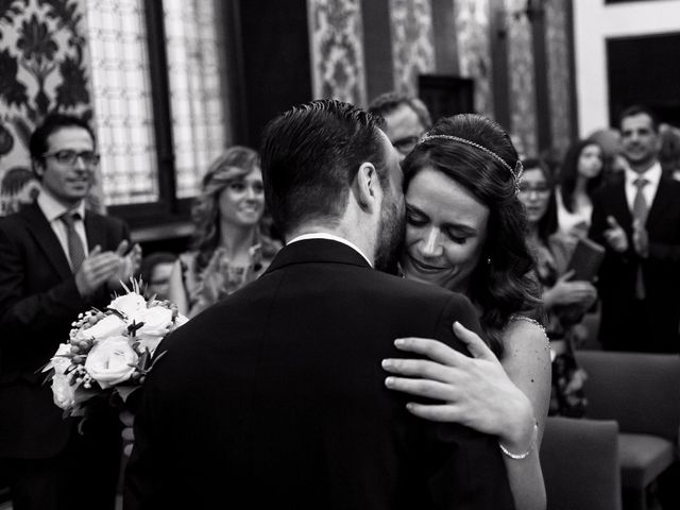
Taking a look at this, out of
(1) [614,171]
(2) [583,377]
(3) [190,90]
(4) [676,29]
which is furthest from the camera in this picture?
(4) [676,29]

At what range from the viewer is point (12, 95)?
11.6 feet

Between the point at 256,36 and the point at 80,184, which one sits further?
the point at 256,36

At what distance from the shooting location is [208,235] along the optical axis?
4.15 m

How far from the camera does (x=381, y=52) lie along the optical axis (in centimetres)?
649

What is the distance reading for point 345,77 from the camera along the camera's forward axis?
5.99 m

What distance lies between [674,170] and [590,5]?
6.03 meters

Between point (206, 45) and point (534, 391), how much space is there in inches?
159

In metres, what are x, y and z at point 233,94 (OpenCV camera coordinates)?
(-0.63, -0.95, 5.75)

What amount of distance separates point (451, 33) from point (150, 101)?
3479 millimetres

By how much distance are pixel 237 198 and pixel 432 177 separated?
2.14 metres

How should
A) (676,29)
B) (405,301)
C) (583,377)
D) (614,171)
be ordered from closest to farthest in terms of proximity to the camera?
(405,301), (583,377), (614,171), (676,29)

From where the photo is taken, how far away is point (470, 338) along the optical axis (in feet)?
4.70

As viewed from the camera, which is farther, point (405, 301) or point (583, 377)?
point (583, 377)

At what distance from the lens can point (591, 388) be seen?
4.32 meters

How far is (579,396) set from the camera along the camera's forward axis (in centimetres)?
396

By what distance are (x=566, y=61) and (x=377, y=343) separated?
11535 mm

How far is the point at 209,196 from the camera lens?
4.15 m

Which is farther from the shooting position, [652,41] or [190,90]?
[652,41]

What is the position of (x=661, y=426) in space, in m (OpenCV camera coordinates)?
(1.40, 0.74, 4.22)

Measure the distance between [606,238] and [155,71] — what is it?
2.48m

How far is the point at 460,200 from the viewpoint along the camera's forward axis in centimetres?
204

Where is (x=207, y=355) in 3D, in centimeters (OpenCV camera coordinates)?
(-20, 15, 146)
